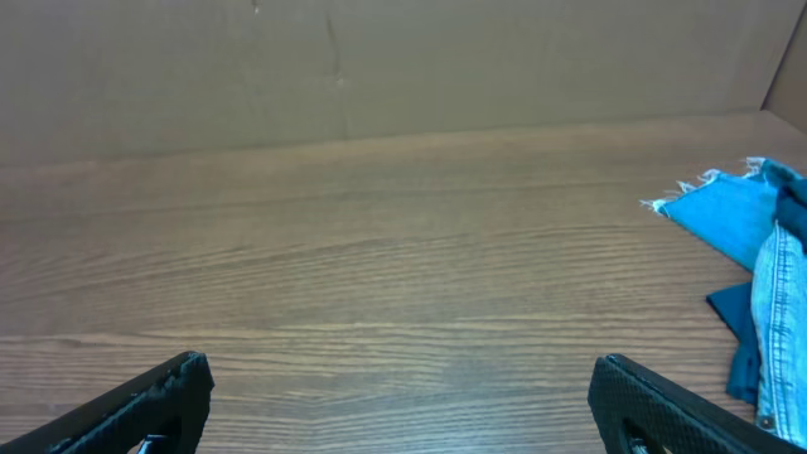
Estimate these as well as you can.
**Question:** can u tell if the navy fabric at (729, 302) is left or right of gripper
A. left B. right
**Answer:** B.

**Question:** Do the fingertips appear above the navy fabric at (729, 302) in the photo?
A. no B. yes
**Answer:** A.

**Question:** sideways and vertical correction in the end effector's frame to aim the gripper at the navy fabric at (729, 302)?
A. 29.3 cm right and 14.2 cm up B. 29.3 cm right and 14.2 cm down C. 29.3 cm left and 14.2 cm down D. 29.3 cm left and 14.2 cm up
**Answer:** B.

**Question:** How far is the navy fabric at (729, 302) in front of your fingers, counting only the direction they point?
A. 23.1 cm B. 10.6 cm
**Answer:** A.

